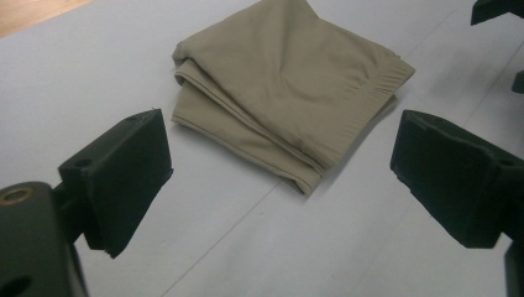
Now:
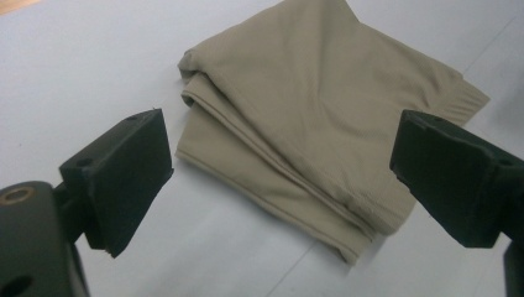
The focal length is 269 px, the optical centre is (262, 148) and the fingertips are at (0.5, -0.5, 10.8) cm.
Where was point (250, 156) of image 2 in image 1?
[227, 116]
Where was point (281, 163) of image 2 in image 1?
[250, 121]
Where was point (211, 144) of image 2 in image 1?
[198, 109]
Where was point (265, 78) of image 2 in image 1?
[238, 61]
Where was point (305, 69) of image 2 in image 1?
[270, 54]
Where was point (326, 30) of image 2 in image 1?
[289, 24]
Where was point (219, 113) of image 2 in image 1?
[203, 86]
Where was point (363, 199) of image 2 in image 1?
[311, 141]
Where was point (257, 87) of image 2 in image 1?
[232, 67]
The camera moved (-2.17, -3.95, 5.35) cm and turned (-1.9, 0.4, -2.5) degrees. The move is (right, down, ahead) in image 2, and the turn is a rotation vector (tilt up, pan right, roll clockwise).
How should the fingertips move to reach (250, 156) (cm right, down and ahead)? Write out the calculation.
Match in image 1: (227, 116)
Lens distortion: small
Without the rotation = (227, 116) rotated by (1.9, -0.4, 2.5) degrees = (227, 105)
Disparity in y = 105 - 156 = -51 px
Pixels from centre = 105 - 148 = -43 px
Depth = (focal length × move down - pixels from centre × move ahead) / disparity = (269 × (-3.95) - (-43) × 5.35) / (-51) = (-1062.55 - (-230.05)) / (-51) = -832.5 / (-51) = 16.3 cm
Right of the camera = (x - centre x) × depth / focal length = (250 - 262) × 16.3 / 269 = -0.7 cm
Down from the camera = (y - centre y) × depth / focal length = (156 - 148) × 16.3 / 269 = 0.5 cm
Offset = (right, down, depth) - fingertips = (-0.7, 0.5, 16.3) - (0.5, -0.5, 10.8) = (-1.2, 1.0, 5.5) cm
Would closing now pinch that exact spot? no
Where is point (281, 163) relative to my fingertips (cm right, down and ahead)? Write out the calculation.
Match in image 1: (250, 121)
Lens distortion: small
Without the rotation = (250, 121) rotated by (1.9, -0.4, 2.5) degrees = (249, 111)
Disparity in y = 111 - 163 = -52 px
Pixels from centre = 111 - 148 = -37 px
Depth = (focal length × move down - pixels from centre × move ahead) / disparity = (269 × (-3.95) - (-37) × 5.35) / (-52) = (-1062.55 - (-197.95)) / (-52) = -864.6 / (-52) = 16.6 cm
Right of the camera = (x - centre x) × depth / focal length = (281 - 262) × 16.6 / 269 = 1.2 cm
Down from the camera = (y - centre y) × depth / focal length = (163 - 148) × 16.6 / 269 = 0.9 cm
Offset = (right, down, depth) - fingertips = (1.2, 0.9, 16.6) - (0.5, -0.5, 10.8) = (0.7, 1.4, 5.8) cm
Would closing now pinch that exact spot? no
